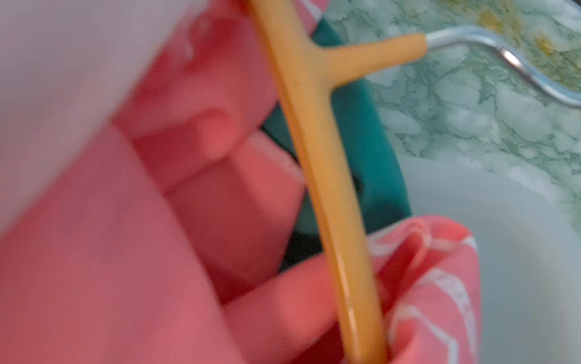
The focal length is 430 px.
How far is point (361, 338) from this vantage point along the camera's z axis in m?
0.071

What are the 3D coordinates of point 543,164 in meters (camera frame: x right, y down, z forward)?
(0.140, -0.009, 0.215)

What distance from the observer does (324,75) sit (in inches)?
3.06

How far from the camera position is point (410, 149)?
0.703ft

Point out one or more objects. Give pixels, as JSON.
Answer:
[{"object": "yellow hanger", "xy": [317, 142]}]

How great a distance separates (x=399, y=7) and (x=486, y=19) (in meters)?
0.052

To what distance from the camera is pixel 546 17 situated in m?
0.236

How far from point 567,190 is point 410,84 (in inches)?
4.04

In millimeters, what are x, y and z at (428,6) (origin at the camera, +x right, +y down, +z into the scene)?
(79, -92, 234)

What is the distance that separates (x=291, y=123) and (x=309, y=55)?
0.011m

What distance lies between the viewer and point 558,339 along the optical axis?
4.20 inches

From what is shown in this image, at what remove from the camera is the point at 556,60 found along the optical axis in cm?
22.9

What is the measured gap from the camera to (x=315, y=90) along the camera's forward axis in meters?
0.075

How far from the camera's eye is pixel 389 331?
0.234 feet
